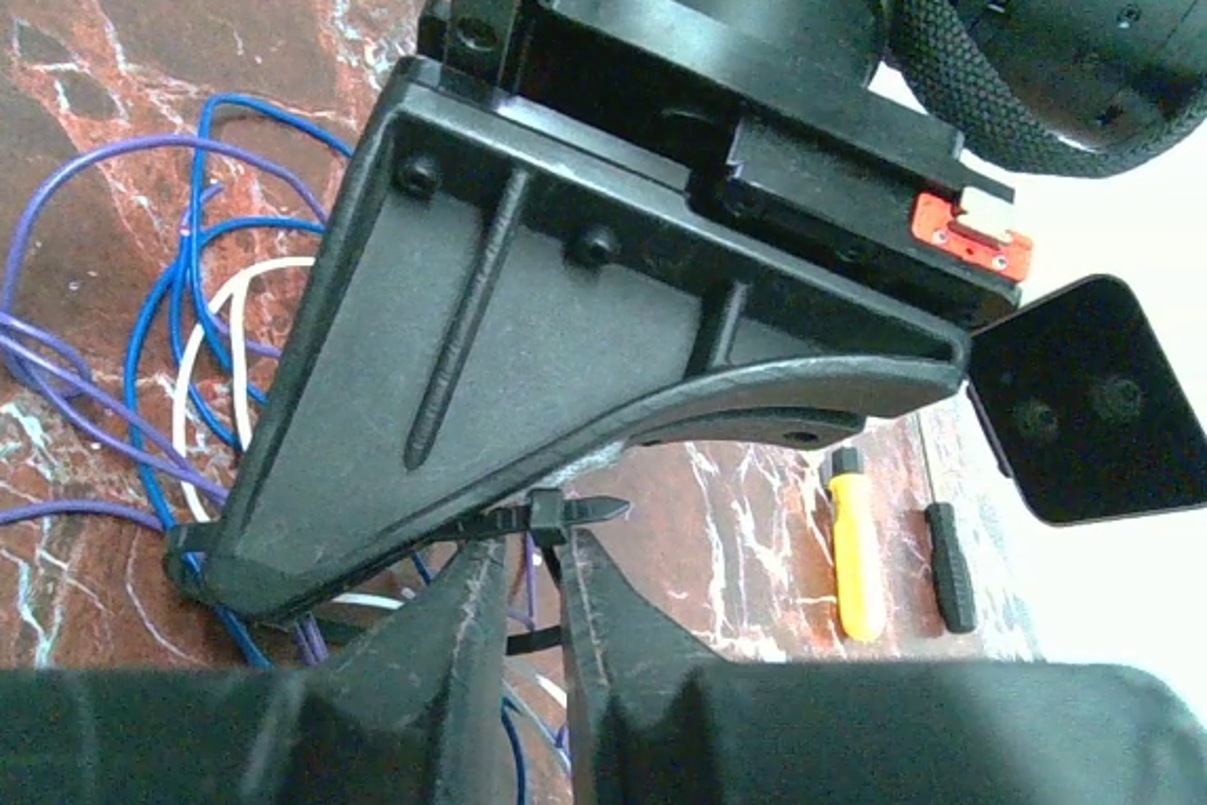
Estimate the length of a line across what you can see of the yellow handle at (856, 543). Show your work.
True span ~ 7.5 cm
Edges: (850, 472), (865, 642)
Span in pixels = sqrt((865 - 850)**2 + (642 - 472)**2) = 171 px
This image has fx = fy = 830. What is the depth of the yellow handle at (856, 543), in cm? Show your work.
Distance = focal length * true span / span in pixels = 830 * 7.5 / 171 = 36.4 cm
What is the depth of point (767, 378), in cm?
12.8
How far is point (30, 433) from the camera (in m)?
0.143
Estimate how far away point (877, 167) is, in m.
0.121
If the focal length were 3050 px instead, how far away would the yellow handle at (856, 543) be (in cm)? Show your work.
Distance = focal length * true span / span in pixels = 3050 * 7.5 / 171 = 133.8 cm
